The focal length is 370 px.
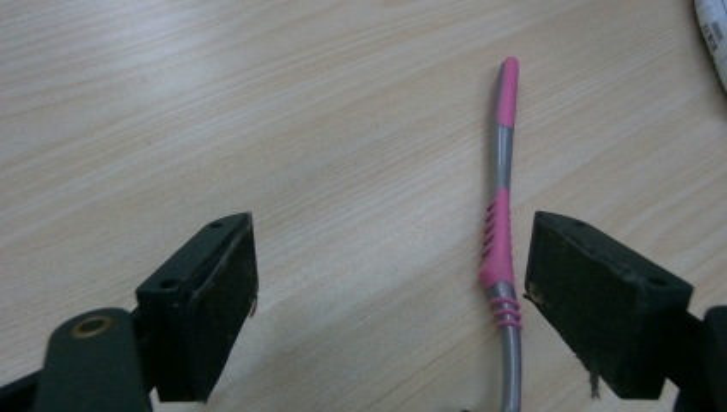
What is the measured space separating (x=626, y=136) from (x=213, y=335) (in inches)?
7.53

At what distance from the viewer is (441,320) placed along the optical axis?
5.07 inches

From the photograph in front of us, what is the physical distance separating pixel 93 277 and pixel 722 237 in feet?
0.789

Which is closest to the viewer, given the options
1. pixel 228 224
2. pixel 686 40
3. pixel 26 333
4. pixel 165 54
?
pixel 228 224

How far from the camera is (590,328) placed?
0.075 meters

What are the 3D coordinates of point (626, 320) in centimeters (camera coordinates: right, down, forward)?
(4.7, 2.0, 6.6)

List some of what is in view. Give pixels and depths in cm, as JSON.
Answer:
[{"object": "toothbrush", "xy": [499, 249], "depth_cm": 13.8}]

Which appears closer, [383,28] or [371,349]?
[371,349]

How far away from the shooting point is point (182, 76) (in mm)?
172

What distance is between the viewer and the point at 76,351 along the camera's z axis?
5.6cm

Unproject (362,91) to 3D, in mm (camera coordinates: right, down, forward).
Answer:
(-1, -54, 175)

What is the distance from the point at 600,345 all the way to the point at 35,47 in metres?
0.248

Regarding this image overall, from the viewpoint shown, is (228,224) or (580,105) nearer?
(228,224)

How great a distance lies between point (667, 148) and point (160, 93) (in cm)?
23.4

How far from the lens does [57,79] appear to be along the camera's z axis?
0.167m

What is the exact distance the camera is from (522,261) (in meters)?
0.141

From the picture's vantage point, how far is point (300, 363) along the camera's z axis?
11.9cm

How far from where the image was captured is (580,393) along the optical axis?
0.120 metres
